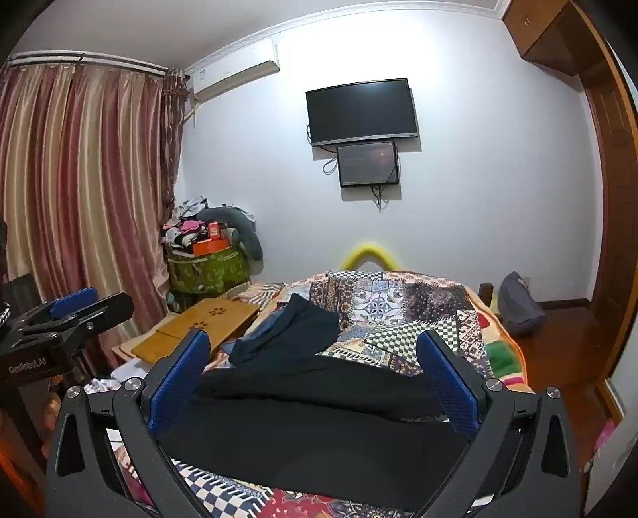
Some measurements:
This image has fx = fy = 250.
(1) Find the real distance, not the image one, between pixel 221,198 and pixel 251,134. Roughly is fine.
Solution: 0.6 m
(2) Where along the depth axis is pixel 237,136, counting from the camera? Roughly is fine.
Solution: 1.8 m
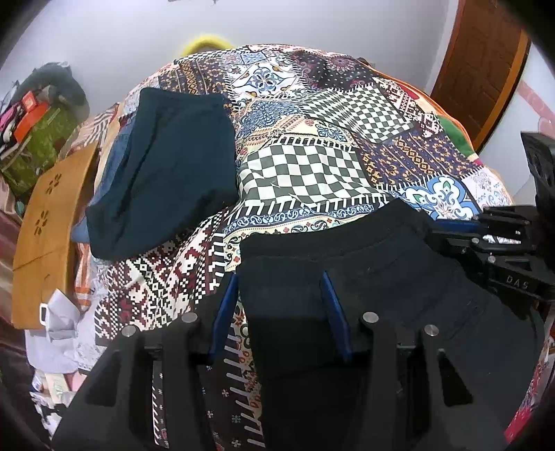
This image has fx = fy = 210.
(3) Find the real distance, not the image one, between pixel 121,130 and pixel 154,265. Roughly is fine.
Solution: 0.3 m
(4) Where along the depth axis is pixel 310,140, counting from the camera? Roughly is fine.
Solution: 0.3 m
